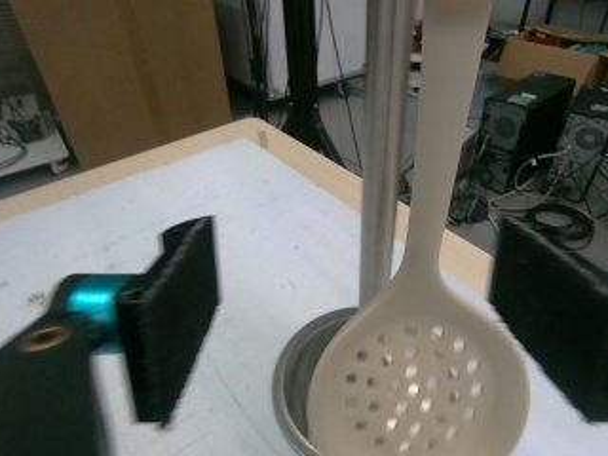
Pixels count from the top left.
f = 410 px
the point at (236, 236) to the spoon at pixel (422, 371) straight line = 0.33 m
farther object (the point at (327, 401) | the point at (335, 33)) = the point at (335, 33)
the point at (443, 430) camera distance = 0.17 m
